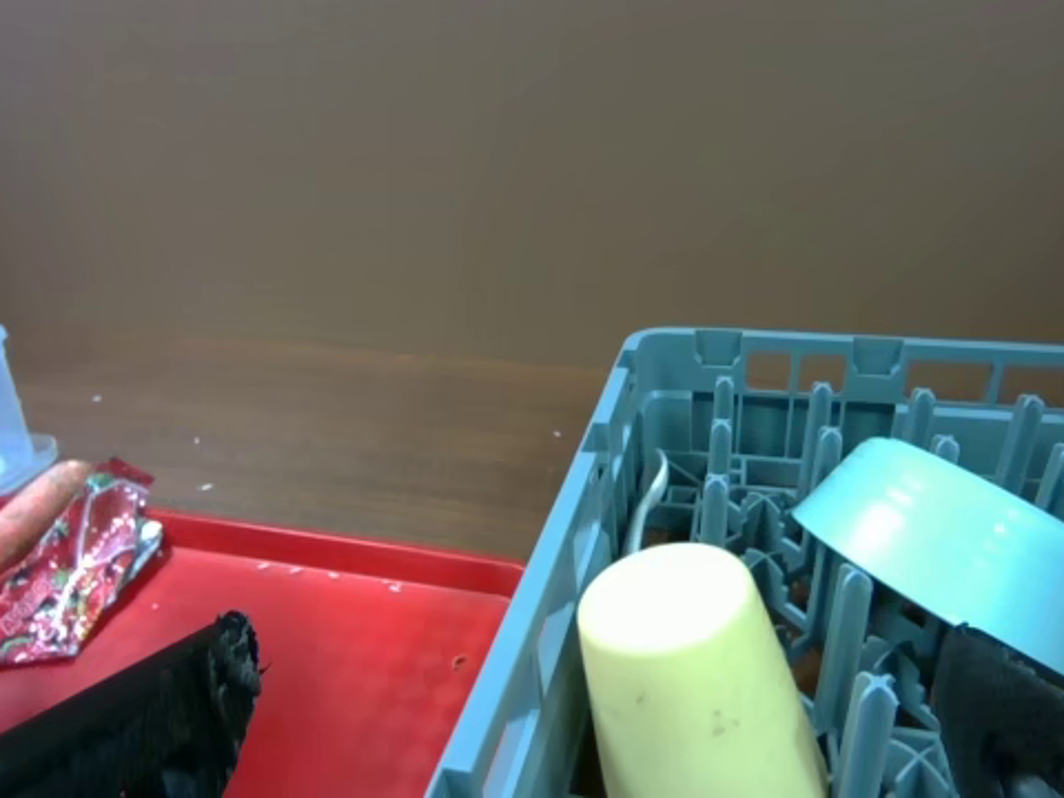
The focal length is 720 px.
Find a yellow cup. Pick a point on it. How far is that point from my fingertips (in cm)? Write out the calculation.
Where the fingertips would meet: at (592, 660), depth ≈ 9.5 cm
Yellow cup: at (697, 708), depth ≈ 20.5 cm
Forward = object depth − fingertip depth = 20.5 − 9.5 = 11.0 cm
Right of the fingertips ≈ 3.0 cm
Down from the fingertips ≈ 5.4 cm
Total distance = √(forward² + right² + down²) = √(11.0² + 3.0² + 5.4²) = 12.6 cm
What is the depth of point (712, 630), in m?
0.207
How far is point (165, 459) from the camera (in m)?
0.530
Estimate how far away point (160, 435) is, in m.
0.563
